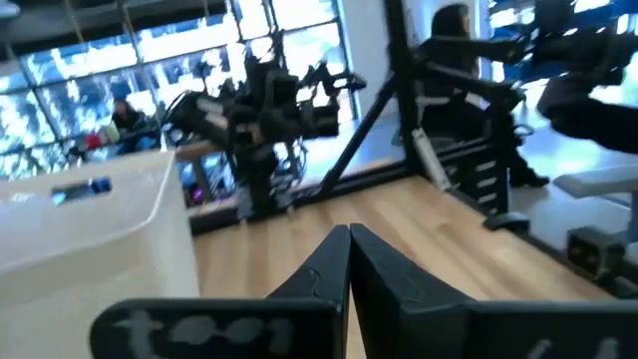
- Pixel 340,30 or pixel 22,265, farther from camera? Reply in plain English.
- Of pixel 340,30 and pixel 22,265, the more remote from the camera is pixel 340,30.
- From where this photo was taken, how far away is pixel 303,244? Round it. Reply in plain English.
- The distance between the lens and pixel 303,244 is 61cm.
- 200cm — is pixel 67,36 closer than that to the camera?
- no
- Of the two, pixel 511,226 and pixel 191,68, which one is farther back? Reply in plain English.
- Between pixel 511,226 and pixel 191,68, the more distant from the lens is pixel 191,68.
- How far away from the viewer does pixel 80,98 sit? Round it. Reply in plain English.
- The distance from the camera to pixel 80,98 is 330cm.
